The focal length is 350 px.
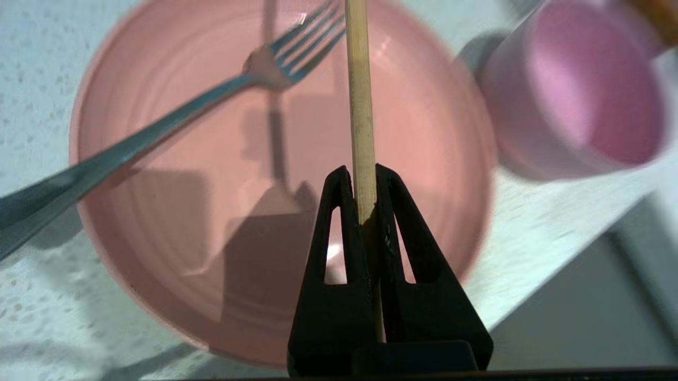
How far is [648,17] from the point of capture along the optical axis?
0.31m

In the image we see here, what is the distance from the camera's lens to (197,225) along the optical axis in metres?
0.17

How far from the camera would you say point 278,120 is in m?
0.21

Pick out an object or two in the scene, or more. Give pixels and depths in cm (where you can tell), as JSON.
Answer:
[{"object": "pink plate", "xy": [222, 221], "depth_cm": 17.8}, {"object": "single wooden chopstick", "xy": [361, 106]}, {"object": "silver fork", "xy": [175, 116], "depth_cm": 16.8}]

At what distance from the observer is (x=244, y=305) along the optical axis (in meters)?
0.17

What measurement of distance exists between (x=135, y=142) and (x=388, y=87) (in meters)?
0.15

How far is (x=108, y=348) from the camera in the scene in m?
0.15

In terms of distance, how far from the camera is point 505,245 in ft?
0.78

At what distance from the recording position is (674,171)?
317mm

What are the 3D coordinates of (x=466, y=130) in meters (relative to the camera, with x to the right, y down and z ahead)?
(0.079, -0.040, 0.212)

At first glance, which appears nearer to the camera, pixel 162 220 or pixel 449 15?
pixel 162 220

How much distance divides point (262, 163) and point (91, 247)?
3.63 inches

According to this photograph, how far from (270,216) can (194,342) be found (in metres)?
0.07

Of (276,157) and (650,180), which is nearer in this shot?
(276,157)

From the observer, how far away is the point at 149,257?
15.5 centimetres

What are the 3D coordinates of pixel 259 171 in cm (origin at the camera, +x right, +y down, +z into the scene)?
(-4.5, -1.4, 19.5)

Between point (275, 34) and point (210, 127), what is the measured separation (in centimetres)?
7.3
